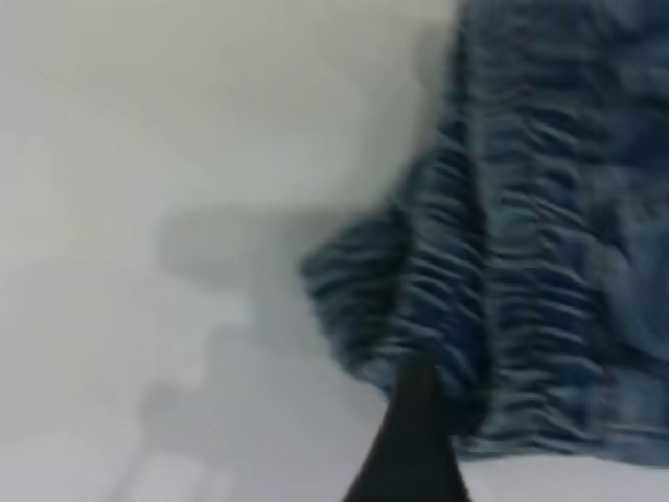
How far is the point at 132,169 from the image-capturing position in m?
0.245

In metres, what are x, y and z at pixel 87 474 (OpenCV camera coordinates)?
(-0.094, 0.080, 0.239)

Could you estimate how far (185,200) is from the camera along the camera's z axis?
24.7 cm

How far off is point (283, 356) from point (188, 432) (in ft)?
0.148

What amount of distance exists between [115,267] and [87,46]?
0.085 meters

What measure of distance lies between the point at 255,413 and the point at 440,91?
144mm

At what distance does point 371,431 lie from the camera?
0.250m

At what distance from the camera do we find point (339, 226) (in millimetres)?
252

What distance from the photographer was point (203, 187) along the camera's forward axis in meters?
0.248

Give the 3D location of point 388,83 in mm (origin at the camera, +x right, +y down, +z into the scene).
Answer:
(19, -71, 258)

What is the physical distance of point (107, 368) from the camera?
241 millimetres

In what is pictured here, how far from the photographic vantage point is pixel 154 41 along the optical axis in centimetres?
24.9

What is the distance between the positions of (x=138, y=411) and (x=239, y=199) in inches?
3.49

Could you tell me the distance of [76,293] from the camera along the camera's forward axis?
0.241 meters
